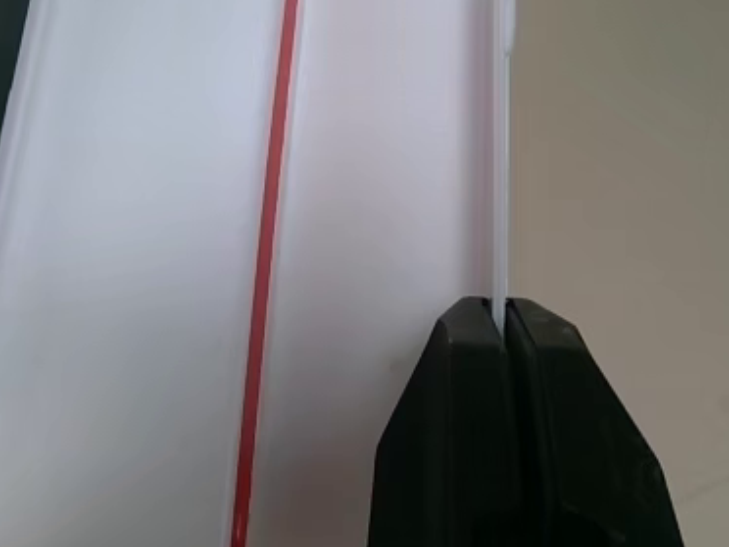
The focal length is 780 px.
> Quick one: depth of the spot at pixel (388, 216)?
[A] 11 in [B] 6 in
[B] 6 in
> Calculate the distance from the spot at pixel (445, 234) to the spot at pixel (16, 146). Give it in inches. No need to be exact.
3 in
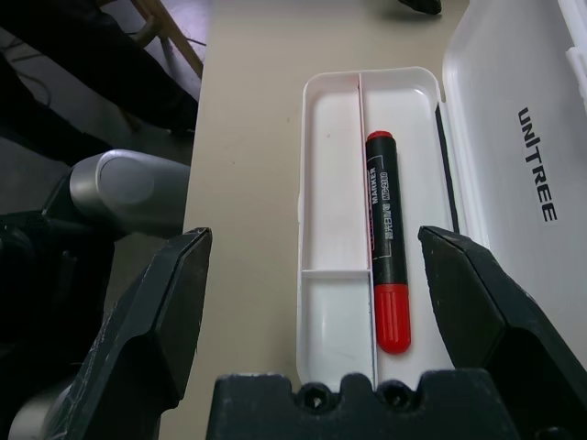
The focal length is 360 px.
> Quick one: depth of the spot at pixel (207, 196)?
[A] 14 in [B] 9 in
[B] 9 in
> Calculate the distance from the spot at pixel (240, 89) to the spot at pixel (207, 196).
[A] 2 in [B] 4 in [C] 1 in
[B] 4 in
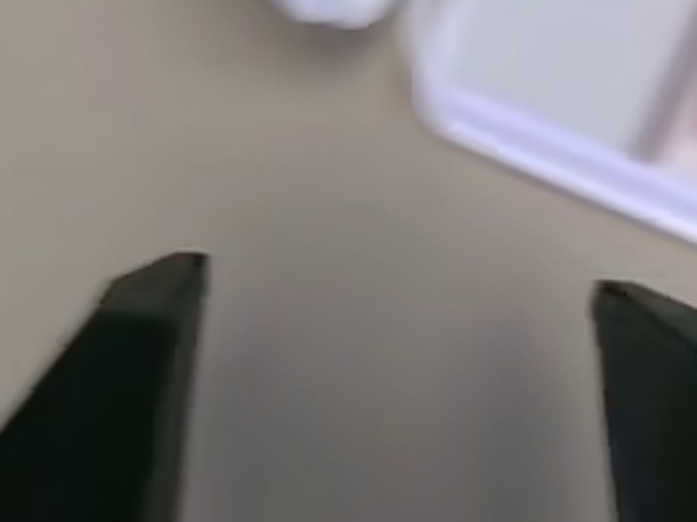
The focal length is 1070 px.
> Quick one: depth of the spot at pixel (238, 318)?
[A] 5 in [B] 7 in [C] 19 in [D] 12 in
[B] 7 in
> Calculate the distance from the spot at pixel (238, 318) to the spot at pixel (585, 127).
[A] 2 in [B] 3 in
[B] 3 in
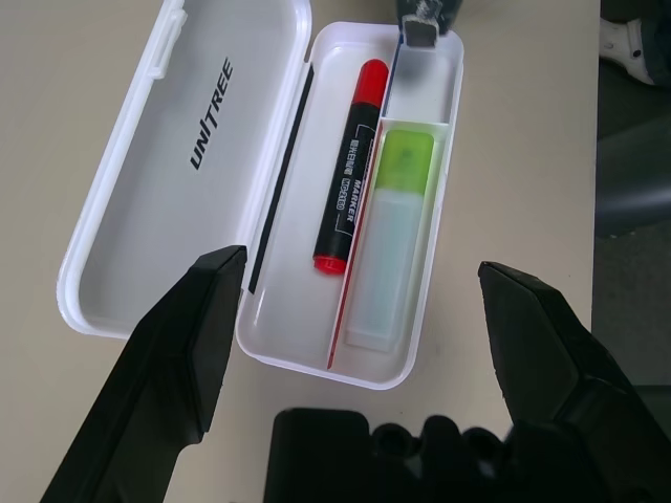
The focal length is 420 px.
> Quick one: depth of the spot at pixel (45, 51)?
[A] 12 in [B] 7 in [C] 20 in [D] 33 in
[A] 12 in
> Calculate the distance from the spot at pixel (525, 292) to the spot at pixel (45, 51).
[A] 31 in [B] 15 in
[B] 15 in
